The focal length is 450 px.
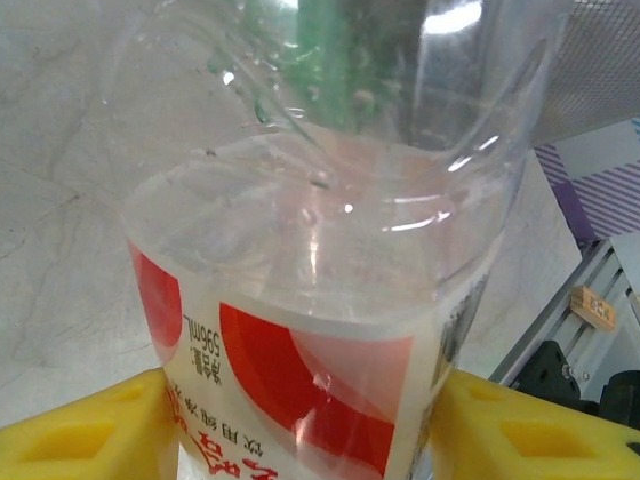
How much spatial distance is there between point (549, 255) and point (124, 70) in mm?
464

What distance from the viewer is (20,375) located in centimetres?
21.3

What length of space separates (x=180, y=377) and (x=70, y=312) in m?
0.192

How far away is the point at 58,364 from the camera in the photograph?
224 millimetres

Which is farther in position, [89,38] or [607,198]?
[607,198]

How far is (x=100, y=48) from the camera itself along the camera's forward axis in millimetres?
264

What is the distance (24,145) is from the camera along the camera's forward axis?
0.232m

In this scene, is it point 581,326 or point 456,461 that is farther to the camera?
point 581,326

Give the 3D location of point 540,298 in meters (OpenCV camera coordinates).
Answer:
(0.232, 0.062, 0.483)

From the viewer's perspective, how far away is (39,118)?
0.781 ft

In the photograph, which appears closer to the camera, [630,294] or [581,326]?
[581,326]

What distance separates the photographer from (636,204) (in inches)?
22.18

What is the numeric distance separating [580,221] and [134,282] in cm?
58.8

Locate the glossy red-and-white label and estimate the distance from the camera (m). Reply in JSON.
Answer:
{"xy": [308, 392], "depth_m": 0.047}

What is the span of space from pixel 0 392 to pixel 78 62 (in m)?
0.185

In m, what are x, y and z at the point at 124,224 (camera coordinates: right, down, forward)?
(-0.114, -0.009, 0.254)

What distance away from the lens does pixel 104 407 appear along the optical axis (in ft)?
0.239

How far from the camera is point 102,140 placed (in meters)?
0.256
